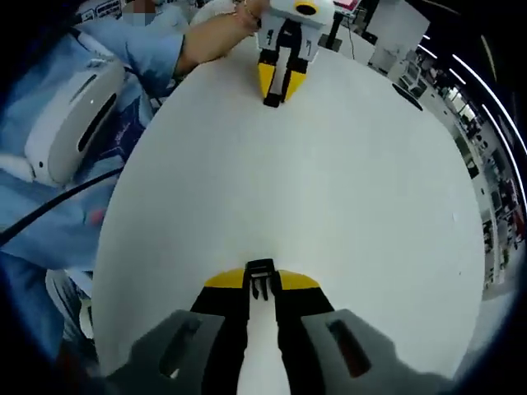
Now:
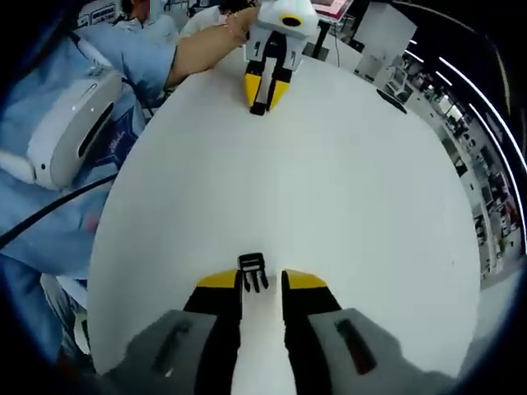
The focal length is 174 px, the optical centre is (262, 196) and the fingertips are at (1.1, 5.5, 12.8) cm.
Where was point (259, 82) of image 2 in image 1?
[273, 72]
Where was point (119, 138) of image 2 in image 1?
[125, 130]
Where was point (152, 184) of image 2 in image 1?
[158, 180]
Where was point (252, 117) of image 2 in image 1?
[265, 109]
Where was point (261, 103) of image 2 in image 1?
[275, 94]
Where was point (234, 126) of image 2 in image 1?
[245, 118]
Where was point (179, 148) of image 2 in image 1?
[186, 141]
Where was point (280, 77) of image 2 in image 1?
[295, 67]
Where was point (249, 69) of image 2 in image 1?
[262, 58]
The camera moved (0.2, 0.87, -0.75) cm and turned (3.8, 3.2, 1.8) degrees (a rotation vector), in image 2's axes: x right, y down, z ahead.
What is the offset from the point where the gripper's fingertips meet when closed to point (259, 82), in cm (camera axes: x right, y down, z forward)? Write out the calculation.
Match in image 1: (273, 72)
Lens distortion: too large to triangulate
Depth ~ 19.7 cm
Right of the camera ~ -0.4 cm
Down from the camera ~ -15.2 cm
Offset = (right, down, depth) - fingertips = (-0.4, -15.2, 19.7) - (1.1, 5.5, 12.8) = (-1.5, -20.7, 6.9) cm
Between the fingers? no
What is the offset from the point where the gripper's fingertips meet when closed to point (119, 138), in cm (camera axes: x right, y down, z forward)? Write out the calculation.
Match in image 1: (125, 130)
Lens distortion: too large to triangulate
Depth ~ 18.0 cm
Right of the camera ~ -21.0 cm
Down from the camera ~ -8.5 cm
Offset = (right, down, depth) - fingertips = (-21.0, -8.5, 18.0) - (1.1, 5.5, 12.8) = (-22.1, -14.0, 5.2) cm
Between the fingers? no
